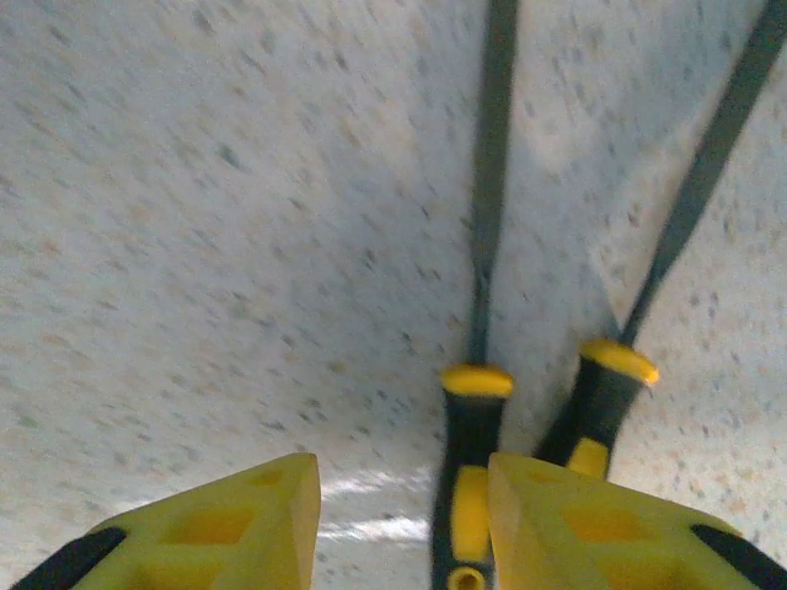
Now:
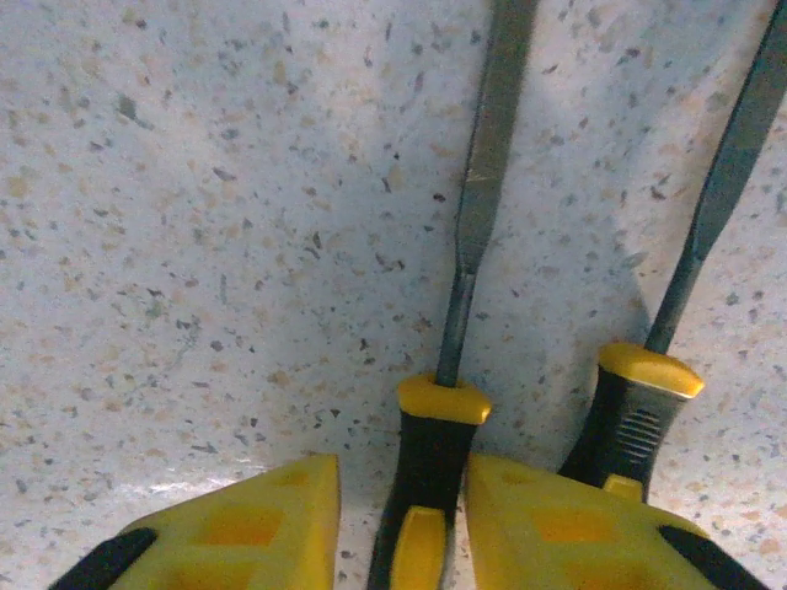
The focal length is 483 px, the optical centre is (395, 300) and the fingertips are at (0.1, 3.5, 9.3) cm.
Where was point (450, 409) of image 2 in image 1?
[484, 389]
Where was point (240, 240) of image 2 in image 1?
[310, 255]
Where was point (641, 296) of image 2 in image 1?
[622, 298]
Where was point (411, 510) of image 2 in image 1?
[460, 469]
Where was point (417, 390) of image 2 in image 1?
[456, 374]
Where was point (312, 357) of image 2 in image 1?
[365, 348]
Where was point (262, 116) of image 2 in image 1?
[330, 160]
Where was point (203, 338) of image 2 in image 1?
[277, 333]
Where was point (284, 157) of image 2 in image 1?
[347, 191]
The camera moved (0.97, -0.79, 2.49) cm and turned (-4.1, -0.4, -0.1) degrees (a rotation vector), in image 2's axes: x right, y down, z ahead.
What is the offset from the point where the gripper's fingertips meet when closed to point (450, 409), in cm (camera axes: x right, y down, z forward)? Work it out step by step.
Same point in image 1: (484, 389)
Lens distortion: small
Without the rotation = (484, 389) rotated by (4.1, 0.4, 0.1) degrees = (486, 354)
Parallax in y = 354 - 409 = -55 px
Pixels from centre = 354 - 300 = 54 px
Depth = (focal length * move down - pixels from centre * move ahead) / parallax = (483 * (-0.79) - 54 * 2.49) / (-55) = (-381.57 - 134.46) / (-55) = -516.03 / (-55) = 9.4 cm
Right of the camera = (x - centre x) * depth / focal length = (450 - 395) * 9.4 / 483 = 1.1 cm
Down from the camera = (y - centre y) * depth / focal length = (409 - 300) * 9.4 / 483 = 2.1 cm
From the fingertips = (right, down, depth) - fingertips = (1.1, 2.1, 9.4) - (0.1, 3.5, 9.3) = (1.0, -1.4, 0.1) cm
Between the fingers? maybe
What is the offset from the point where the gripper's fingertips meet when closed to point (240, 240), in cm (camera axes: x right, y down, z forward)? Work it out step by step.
Same point in image 1: (310, 255)
Lens distortion: small
Without the rotation = (310, 255) rotated by (4.1, 0.4, 0.1) degrees = (313, 220)
Parallax in x = 313 - 240 = 73 px
Pixels from centre = 313 - 395 = -82 px
Depth = (focal length * move right - pixels from centre * move ahead) / parallax = (483 * 0.97 - (-82) * 2.49) / 73 = (468.51 - (-204.18)) / 73 = 672.69 / 73 = 9.2 cm
Right of the camera = (x - centre x) * depth / focal length = (240 - 395) * 9.2 / 483 = -3.0 cm
Down from the camera = (y - centre y) * depth / focal length = (240 - 300) * 9.2 / 483 = -1.1 cm
From the fingertips = (right, down, depth) - fingertips = (-3.0, -1.1, 9.2) - (0.1, 3.5, 9.3) = (-3.1, -4.6, -0.1) cm
Between the fingers? no
